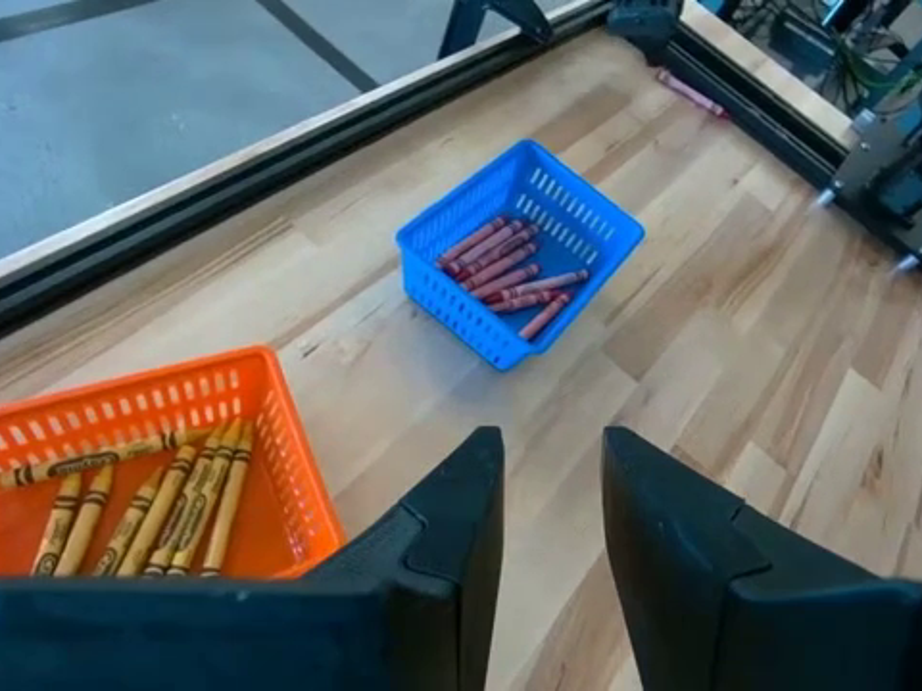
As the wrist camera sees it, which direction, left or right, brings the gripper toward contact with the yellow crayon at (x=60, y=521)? left
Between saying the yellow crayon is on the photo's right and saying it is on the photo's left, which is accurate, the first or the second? the second
